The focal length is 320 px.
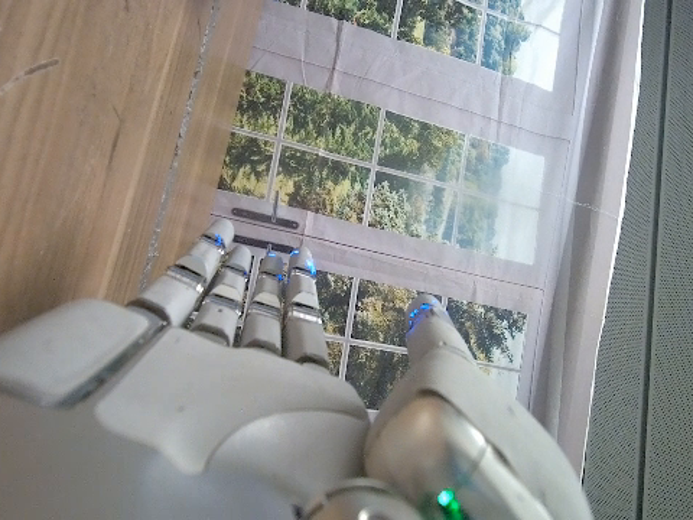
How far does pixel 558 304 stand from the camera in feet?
2.494

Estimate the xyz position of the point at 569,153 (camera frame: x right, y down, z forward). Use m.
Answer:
(0.504, -0.222, 0.796)

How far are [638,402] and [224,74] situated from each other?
1.594m

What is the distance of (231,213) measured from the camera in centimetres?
58.1

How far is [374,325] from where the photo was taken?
645mm

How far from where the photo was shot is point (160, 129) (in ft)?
0.875

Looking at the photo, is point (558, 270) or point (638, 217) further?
point (638, 217)

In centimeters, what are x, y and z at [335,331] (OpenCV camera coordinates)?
(-2.4, 12.9, 62.1)

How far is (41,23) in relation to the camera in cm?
12.3

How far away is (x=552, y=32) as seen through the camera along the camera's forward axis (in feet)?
2.654

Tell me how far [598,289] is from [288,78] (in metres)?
0.785

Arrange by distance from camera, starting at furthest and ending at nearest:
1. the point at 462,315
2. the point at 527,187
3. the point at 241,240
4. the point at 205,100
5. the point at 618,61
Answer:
the point at 618,61
the point at 527,187
the point at 462,315
the point at 241,240
the point at 205,100

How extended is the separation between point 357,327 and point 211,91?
43.8cm

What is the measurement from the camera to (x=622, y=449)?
122.7cm

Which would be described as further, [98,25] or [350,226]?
[350,226]

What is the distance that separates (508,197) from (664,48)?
1.319 meters

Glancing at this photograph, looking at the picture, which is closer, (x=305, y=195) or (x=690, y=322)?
(x=305, y=195)

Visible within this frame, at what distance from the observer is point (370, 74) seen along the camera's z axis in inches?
26.95

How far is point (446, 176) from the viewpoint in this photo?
71.2 cm

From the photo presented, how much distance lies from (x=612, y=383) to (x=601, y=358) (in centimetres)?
8.8

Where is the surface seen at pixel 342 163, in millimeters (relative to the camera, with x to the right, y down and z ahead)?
(-11, -176, 652)

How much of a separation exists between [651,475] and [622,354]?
1.208ft

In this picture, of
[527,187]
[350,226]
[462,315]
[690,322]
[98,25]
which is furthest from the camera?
[690,322]
